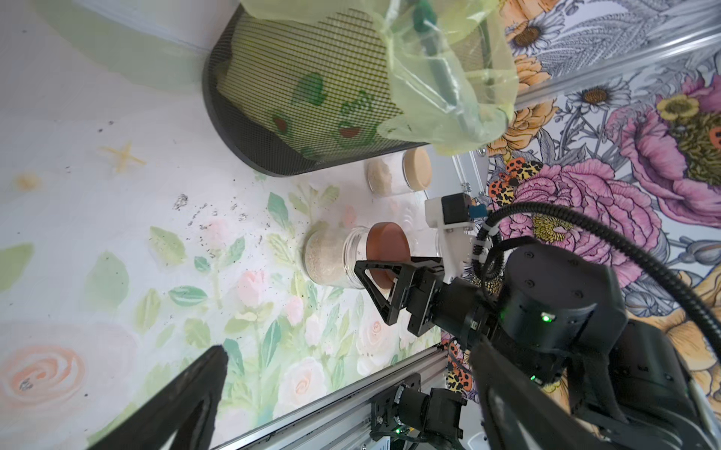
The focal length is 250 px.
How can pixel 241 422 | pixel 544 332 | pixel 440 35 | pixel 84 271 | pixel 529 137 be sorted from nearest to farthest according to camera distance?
pixel 440 35 → pixel 544 332 → pixel 84 271 → pixel 241 422 → pixel 529 137

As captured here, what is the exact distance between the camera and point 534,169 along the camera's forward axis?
2.485ft

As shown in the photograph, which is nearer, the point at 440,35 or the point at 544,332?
the point at 440,35

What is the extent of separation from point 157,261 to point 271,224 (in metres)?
0.131

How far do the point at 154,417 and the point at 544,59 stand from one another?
0.929 meters

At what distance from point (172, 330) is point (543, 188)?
89.9 centimetres

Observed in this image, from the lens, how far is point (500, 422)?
8.1 centimetres

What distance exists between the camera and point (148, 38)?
10.14 inches

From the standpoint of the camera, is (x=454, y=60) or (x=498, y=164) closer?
(x=454, y=60)

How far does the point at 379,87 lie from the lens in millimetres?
170

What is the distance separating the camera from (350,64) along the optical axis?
0.171m

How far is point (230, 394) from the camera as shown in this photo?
0.287 meters

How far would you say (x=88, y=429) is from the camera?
20.4cm

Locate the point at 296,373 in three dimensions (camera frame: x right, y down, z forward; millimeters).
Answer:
(-79, 207, 359)

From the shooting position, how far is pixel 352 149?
0.251m

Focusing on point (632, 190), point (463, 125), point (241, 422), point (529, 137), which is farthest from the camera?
point (529, 137)

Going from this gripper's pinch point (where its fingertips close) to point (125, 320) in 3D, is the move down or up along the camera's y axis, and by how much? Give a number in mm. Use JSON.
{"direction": "down", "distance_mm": 36}

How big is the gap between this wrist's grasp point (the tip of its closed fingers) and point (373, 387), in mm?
467

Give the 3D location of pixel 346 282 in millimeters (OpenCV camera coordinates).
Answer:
(-9, 83, 344)

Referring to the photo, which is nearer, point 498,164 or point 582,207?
point 582,207

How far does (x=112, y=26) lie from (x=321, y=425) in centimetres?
52.3

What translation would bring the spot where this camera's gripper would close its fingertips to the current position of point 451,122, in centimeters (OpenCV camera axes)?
(6.1, -10.7, 6.2)

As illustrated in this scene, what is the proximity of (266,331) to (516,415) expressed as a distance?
0.312 m

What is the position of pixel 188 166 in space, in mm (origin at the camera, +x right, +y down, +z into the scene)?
(-179, -53, 276)

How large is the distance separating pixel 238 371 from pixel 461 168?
64.3cm

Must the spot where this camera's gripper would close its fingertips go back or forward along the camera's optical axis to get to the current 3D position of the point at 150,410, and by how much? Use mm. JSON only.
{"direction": "back", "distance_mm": 29}

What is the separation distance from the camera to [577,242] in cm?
66.1
